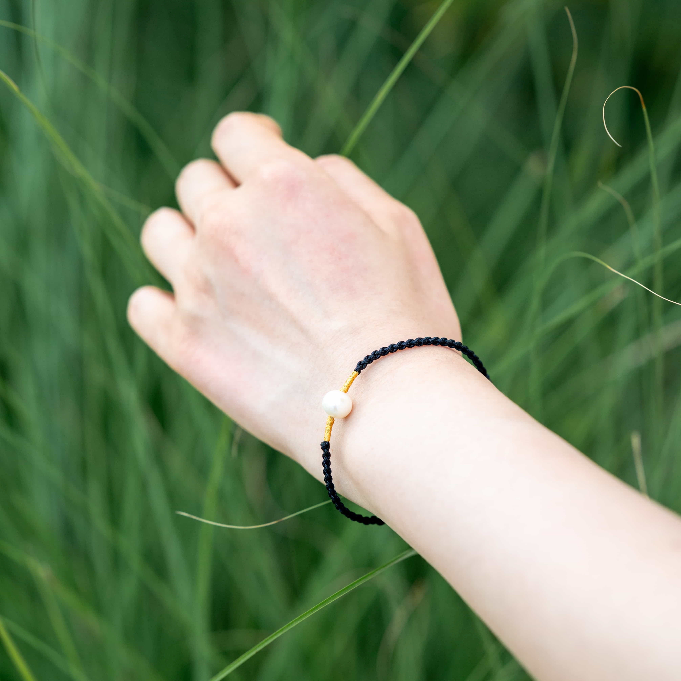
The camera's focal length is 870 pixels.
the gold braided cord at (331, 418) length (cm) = 2.1
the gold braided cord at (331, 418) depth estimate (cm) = 24.2
